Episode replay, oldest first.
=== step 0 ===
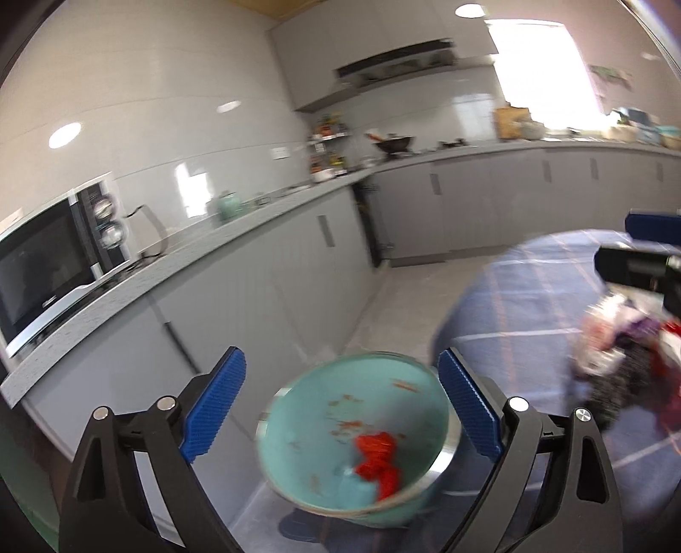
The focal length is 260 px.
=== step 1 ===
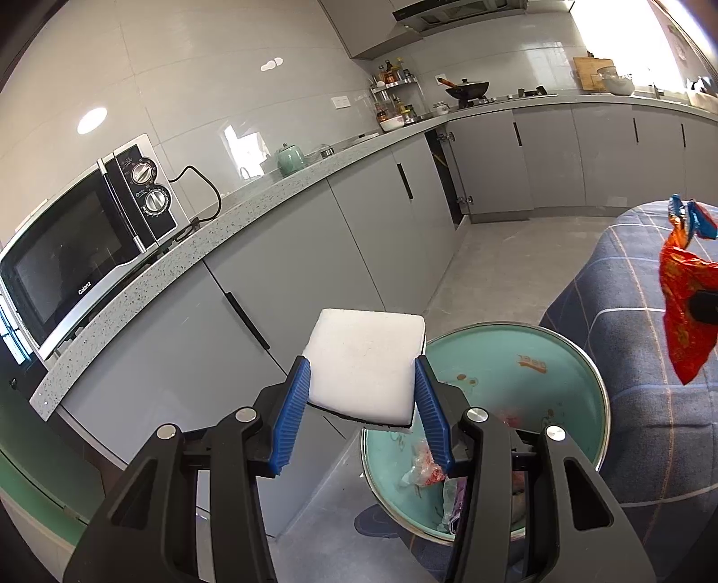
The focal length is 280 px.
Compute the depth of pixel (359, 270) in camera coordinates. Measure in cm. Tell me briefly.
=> The camera is 80.3 cm from pixel (359, 270).
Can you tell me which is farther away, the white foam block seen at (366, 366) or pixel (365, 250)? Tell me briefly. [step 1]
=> Farther: pixel (365, 250)
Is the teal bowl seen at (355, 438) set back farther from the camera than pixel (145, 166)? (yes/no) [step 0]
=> No.
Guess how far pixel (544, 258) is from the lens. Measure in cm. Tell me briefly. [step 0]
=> I'd estimate 36.8 cm.
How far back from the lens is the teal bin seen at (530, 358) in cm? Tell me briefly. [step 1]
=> Roughly 25.8 cm.
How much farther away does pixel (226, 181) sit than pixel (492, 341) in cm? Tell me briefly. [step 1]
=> 74.4 cm farther.
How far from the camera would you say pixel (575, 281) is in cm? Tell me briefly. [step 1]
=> Roughly 27.8 cm from the viewpoint.
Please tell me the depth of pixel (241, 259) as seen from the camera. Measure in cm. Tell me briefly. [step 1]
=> It's about 50.8 cm away.
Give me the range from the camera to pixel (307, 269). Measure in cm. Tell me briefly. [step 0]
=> Approximately 100.4 cm.
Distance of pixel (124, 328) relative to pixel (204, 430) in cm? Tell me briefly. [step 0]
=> Best guess: 51.4 cm.
